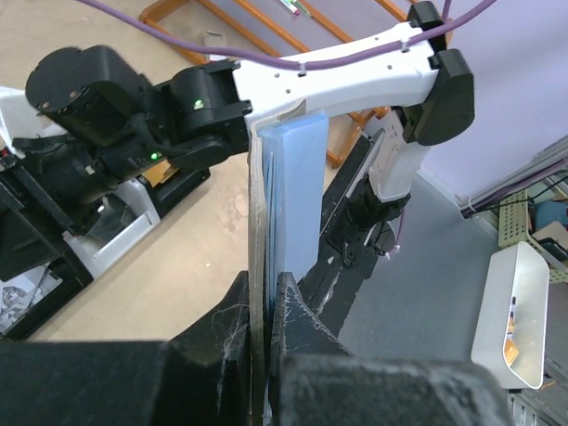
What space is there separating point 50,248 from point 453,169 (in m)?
0.865

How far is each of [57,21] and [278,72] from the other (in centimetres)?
56.0

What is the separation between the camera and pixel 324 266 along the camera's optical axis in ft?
2.175

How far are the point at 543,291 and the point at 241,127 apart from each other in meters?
0.823

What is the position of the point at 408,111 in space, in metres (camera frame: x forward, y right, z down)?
(0.408, 0.142, -0.115)

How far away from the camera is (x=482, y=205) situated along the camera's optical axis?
35.25 inches

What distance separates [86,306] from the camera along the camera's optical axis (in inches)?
18.65

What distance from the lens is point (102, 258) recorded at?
0.469 m

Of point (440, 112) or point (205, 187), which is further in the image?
point (205, 187)

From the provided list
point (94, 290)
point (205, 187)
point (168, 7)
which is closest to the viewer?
point (94, 290)

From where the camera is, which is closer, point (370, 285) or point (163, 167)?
point (163, 167)

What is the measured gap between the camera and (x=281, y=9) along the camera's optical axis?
726 mm

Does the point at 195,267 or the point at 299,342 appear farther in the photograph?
the point at 195,267

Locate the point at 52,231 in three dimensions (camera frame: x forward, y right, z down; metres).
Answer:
(0.330, -0.212, 0.017)

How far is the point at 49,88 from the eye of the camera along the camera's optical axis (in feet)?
0.840

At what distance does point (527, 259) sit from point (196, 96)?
2.791 feet

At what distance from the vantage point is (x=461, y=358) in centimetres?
70.9

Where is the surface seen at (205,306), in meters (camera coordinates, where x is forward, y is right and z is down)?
(0.541, -0.118, 0.141)

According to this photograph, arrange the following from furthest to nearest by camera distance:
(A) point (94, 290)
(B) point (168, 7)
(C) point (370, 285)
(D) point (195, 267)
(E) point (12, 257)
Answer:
(B) point (168, 7)
(C) point (370, 285)
(D) point (195, 267)
(A) point (94, 290)
(E) point (12, 257)

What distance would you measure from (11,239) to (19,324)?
128 mm

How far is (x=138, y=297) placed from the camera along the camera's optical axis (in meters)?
0.506

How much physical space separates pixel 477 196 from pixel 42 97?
0.925m

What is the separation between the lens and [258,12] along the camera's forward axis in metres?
0.659
